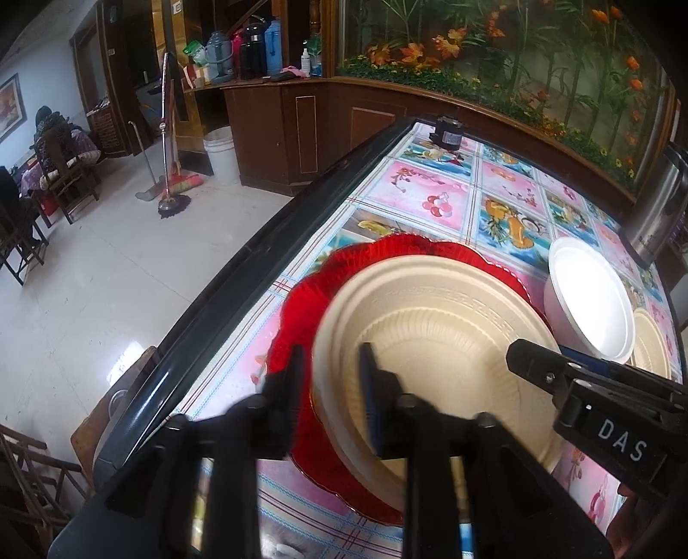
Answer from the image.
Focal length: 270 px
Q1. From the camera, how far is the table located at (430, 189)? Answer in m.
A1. 0.330 metres

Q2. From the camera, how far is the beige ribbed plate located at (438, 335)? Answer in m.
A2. 0.150 metres

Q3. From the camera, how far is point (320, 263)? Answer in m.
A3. 0.243 metres

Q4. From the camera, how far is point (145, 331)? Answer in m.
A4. 0.983 metres

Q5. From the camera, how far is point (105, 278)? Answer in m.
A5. 1.180 metres

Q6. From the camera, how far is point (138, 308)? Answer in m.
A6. 1.060 metres

